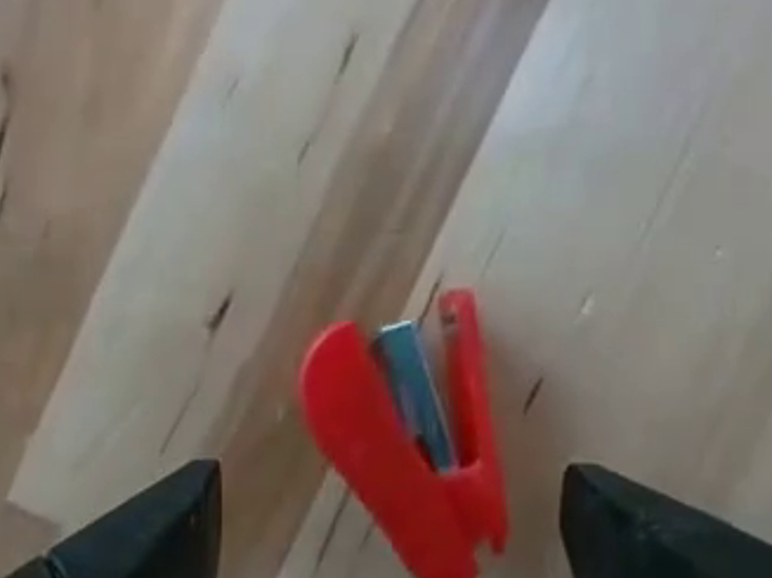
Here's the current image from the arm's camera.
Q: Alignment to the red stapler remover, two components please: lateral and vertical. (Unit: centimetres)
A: right 0.3 centimeters and up 0.8 centimeters
